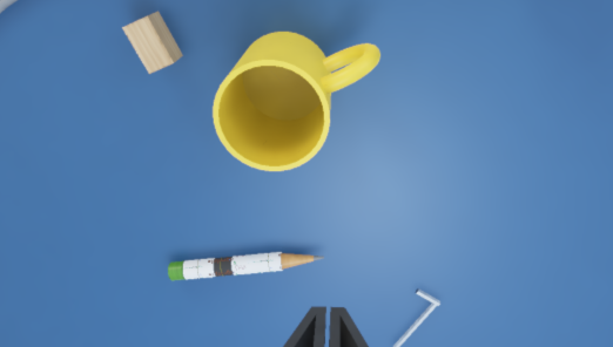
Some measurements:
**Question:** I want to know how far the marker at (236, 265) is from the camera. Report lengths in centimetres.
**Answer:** 44.5cm

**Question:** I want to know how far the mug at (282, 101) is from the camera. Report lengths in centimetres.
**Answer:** 39.9cm

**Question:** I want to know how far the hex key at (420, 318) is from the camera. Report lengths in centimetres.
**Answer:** 47.0cm

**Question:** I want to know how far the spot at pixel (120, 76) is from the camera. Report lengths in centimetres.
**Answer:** 40.3cm

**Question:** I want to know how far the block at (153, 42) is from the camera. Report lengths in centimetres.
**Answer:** 36.7cm

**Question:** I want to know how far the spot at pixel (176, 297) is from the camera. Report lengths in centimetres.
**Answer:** 47.7cm

